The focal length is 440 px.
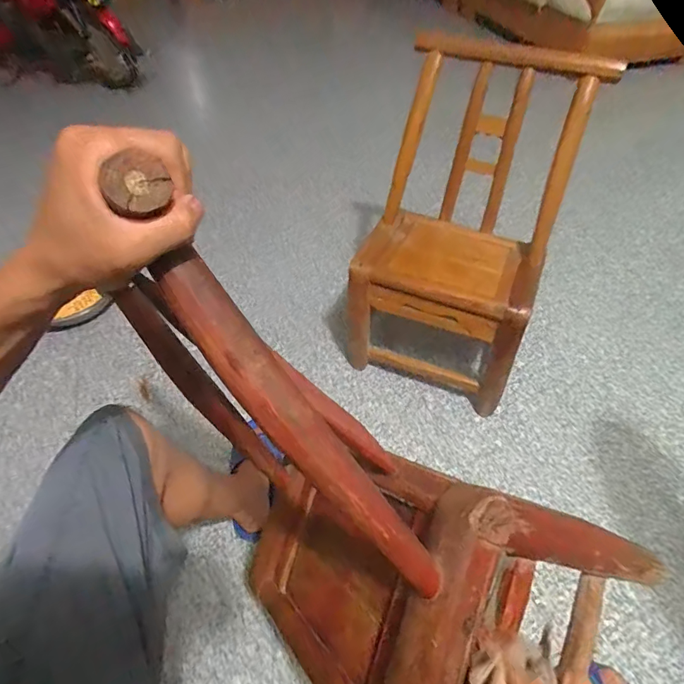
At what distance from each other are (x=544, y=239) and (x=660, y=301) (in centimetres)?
56.8

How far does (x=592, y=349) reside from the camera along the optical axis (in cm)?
112.6

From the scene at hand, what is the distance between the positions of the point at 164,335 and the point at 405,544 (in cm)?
38.9

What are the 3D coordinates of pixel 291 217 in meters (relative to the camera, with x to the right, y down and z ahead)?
(-0.181, -0.443, 1.578)

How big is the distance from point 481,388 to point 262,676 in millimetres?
650

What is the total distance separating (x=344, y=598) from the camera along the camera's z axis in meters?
0.50

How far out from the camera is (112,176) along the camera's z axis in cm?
21.6

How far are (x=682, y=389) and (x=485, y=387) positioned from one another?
1.662 feet

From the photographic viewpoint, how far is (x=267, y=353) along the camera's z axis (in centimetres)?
29.2

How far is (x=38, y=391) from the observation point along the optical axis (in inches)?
41.08

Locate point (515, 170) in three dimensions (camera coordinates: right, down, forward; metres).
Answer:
(0.559, -0.552, 1.431)

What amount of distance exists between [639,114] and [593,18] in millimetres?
487

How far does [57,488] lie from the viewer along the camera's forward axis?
0.44 metres

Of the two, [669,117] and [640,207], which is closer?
[640,207]

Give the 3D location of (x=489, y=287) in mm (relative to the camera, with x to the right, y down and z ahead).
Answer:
(300, -111, 904)

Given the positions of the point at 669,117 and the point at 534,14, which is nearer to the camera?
the point at 669,117

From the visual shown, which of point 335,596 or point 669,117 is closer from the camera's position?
point 335,596

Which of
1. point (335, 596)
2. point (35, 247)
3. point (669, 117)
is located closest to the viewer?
point (35, 247)

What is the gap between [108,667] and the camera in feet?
1.29

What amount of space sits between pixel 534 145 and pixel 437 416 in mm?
923

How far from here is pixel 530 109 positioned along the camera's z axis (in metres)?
1.28

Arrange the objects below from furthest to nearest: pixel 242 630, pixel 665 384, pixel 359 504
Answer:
pixel 665 384 → pixel 242 630 → pixel 359 504

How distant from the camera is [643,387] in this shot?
1.05 m
